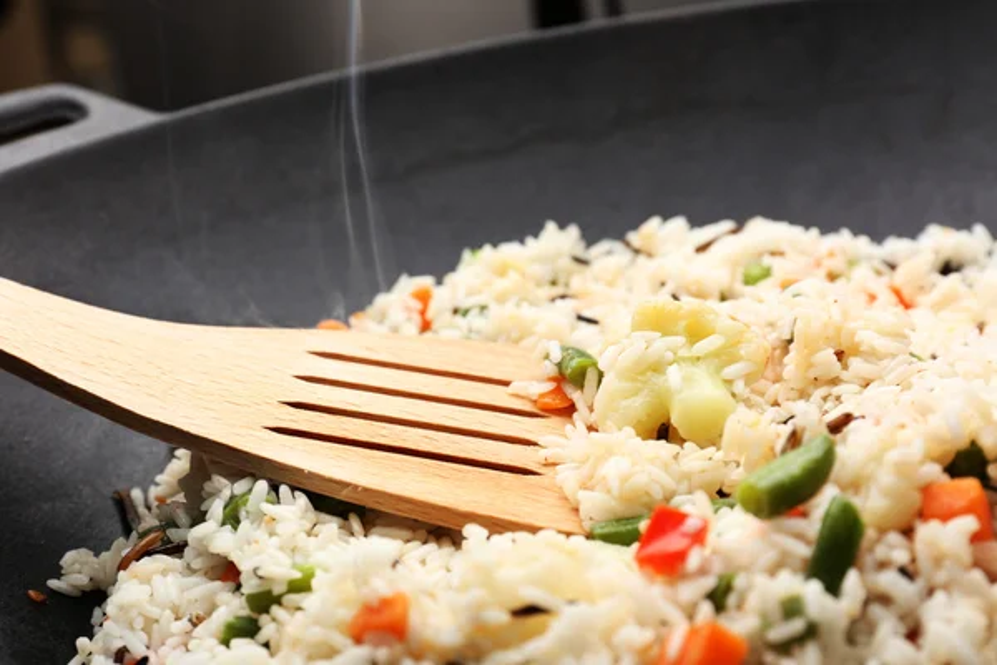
What is the depth value of the green bean piece at [836, 544] (inches)? Digits only.
13.2
What is the depth value of the spatula slot at [406, 451] (inches)? Digits only.
15.6
What is the depth value of the surface at [462, 373] (inches)? Digits only.
16.9
What is the depth value of the surface at [359, 562] (inches)? Digits only.
14.0
